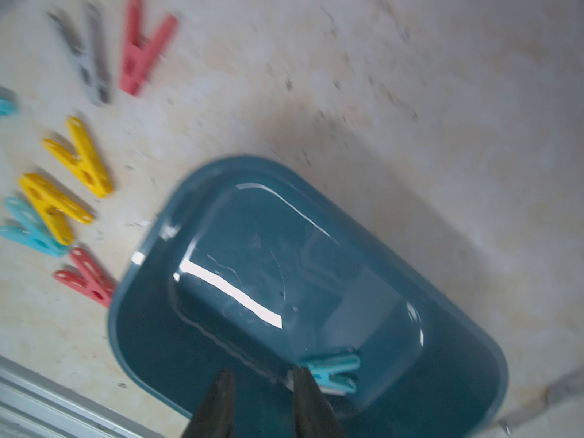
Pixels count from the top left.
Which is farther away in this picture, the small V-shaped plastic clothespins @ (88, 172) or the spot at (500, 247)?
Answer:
It's the spot at (500, 247).
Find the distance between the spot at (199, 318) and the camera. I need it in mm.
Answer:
The camera is 208 mm from the spot at (199, 318).
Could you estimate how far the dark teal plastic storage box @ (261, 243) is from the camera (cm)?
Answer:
20.1 cm, roughly.
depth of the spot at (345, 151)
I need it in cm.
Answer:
It's roughly 19.3 cm from the lens.
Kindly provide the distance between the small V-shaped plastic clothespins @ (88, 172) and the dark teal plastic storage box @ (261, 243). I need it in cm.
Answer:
Around 14.2 cm, point to point.
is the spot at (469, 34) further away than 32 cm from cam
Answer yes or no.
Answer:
No.
